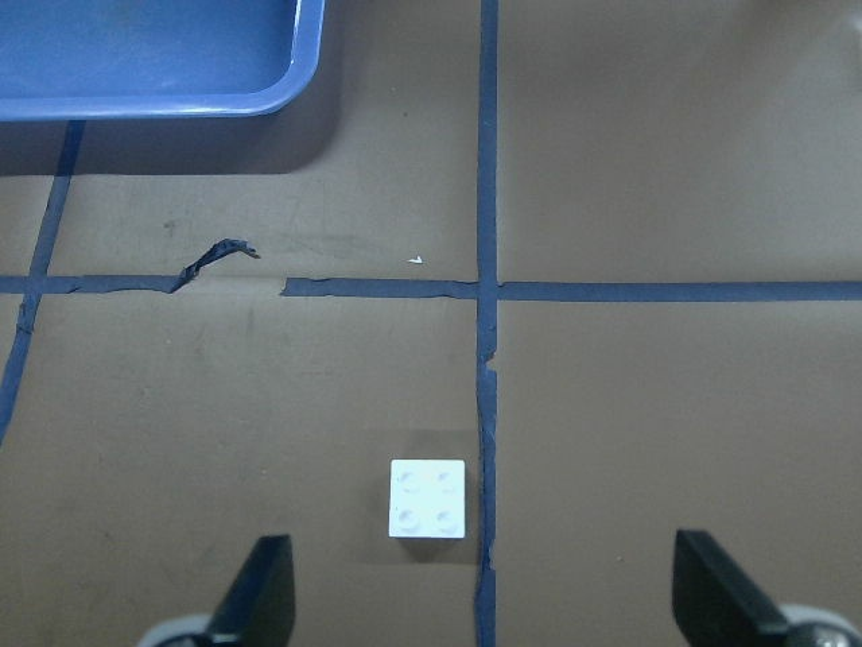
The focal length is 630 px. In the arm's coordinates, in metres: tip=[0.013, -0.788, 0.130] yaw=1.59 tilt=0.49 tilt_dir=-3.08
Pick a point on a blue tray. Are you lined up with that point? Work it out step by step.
Blue tray: at (78, 59)
Going straight down, the gripper lands at: (471, 560)
Error right in the picture ≈ -0.227 m
Error up in the picture ≈ 0.286 m
Picture right, in the arm's axes = (cos(yaw), sin(yaw)) = (cos(1.59), sin(1.59)) = (-0.019, 1.000)
Picture up, in the arm's axes = (-sin(yaw), cos(yaw)) = (-1.000, -0.019)
Move = error right × picture right + error up × picture up = -0.227 × (-0.019, 1.000) + 0.286 × (-1.000, -0.019) = (-0.282, -0.232) m
Target = tip + move = (0.013, -0.788) + (-0.282, -0.232) = (-0.269, -1.020) m
Distance to move = √((-0.282)² + (-0.232)²) = 0.365 m
Lined up (within 0.02 m)? 0.365 ≥ 0.02, so no
